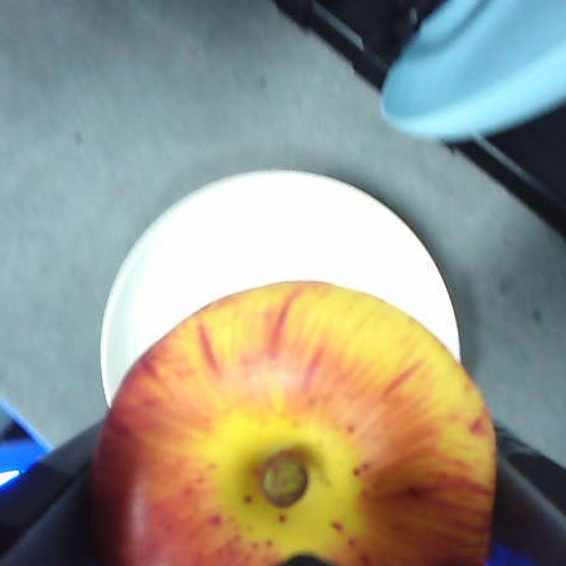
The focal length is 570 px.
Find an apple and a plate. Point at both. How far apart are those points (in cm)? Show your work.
Apple: at (292, 454), depth ≈ 8.7 cm
Plate: at (262, 240), depth ≈ 34.8 cm
Difference across the image ≈ 6.3 cm
Depth difference = 34.8 − 8.7 = 26.1 cm
Total distance = √(difference across the image² + depth difference²) = √(6.3² + 26.1²) = 26.8 cm
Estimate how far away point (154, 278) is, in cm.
33.9
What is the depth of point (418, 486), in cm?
8.6
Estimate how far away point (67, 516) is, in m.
0.090
